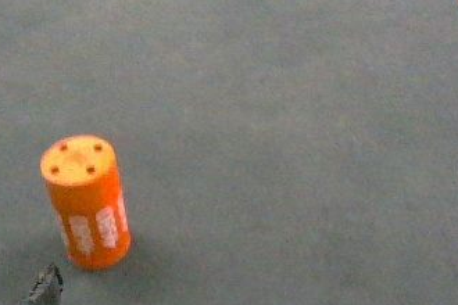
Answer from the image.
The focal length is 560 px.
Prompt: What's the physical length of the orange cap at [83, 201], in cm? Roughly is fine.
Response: Approx. 9 cm

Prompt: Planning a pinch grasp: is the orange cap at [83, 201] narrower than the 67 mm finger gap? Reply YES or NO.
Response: YES

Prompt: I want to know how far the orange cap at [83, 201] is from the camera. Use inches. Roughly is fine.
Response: Approx. 13 in

